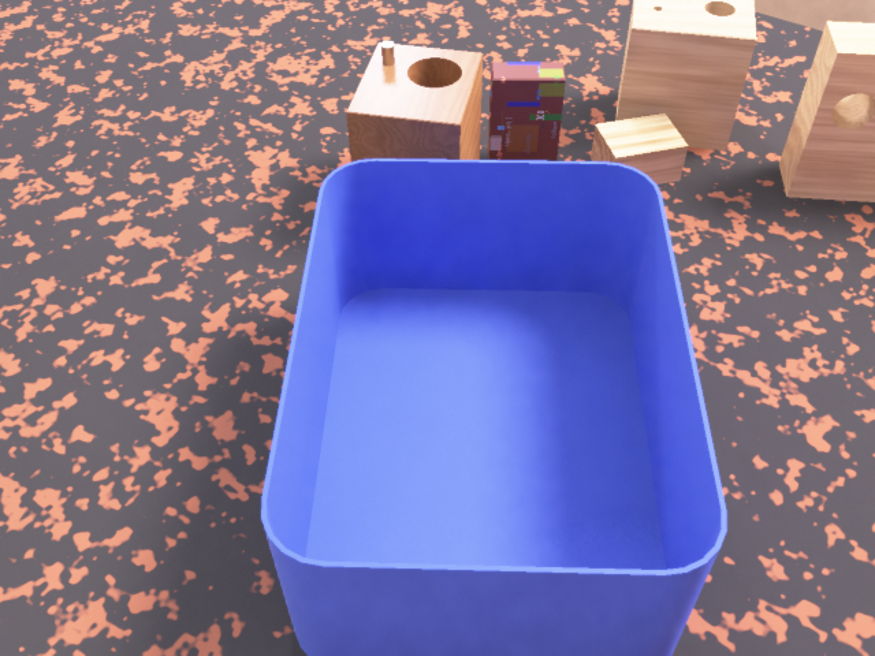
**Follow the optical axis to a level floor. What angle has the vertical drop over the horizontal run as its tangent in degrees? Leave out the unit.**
48

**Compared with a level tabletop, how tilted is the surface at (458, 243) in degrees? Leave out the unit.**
90

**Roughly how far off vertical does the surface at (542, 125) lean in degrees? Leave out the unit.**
0

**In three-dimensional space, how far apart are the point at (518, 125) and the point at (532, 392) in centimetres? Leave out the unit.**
16.5

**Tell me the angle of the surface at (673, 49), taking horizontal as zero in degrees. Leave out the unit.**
90

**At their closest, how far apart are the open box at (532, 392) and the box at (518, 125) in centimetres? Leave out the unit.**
9.6

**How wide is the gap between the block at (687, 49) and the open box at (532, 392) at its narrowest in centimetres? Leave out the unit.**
13.1

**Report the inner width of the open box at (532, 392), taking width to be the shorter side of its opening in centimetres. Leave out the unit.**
14.0

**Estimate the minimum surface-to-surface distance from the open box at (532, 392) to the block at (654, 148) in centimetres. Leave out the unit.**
8.0

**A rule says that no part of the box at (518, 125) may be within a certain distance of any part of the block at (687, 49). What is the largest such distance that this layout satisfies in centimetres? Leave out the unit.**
3.9

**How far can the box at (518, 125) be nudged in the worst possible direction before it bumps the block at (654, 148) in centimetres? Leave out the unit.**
2.1

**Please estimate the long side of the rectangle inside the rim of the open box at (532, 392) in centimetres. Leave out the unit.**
19.2

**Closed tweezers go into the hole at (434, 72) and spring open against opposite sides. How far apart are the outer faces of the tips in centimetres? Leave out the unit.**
2.8

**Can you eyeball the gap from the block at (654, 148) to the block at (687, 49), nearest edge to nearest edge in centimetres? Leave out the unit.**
0.4

